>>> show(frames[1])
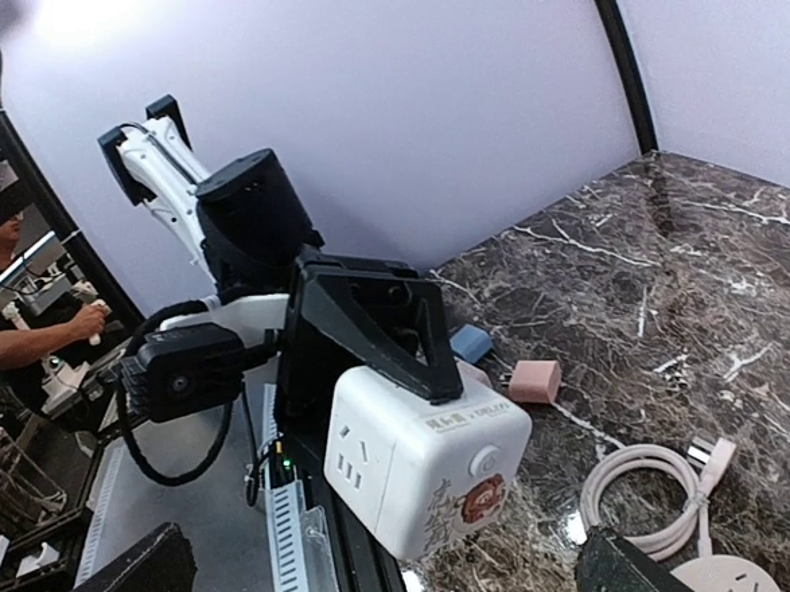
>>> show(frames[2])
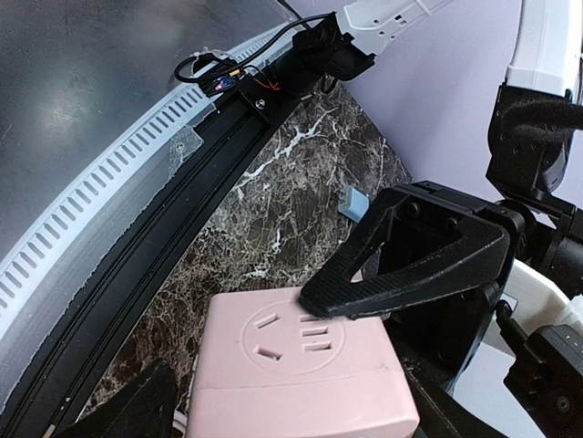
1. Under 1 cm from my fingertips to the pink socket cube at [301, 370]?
no
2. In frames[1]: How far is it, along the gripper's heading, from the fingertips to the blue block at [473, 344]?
40.0 cm in the pointing direction.
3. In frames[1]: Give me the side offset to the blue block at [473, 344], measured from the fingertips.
Roughly 9.8 cm right for the blue block at [473, 344].
